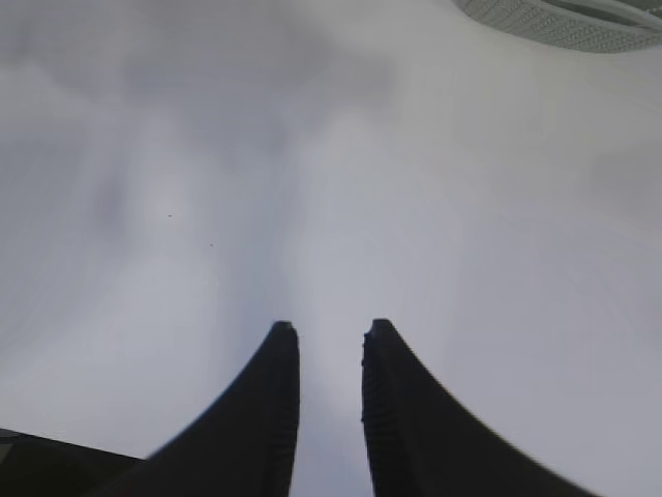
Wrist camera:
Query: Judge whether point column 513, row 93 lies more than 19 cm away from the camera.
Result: Yep.
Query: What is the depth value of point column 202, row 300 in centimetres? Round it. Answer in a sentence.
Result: It's 34 cm away.
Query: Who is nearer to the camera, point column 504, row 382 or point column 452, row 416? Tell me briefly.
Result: Point column 452, row 416, it seems.
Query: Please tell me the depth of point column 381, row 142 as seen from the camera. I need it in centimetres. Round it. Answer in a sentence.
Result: I'd estimate 34 cm.
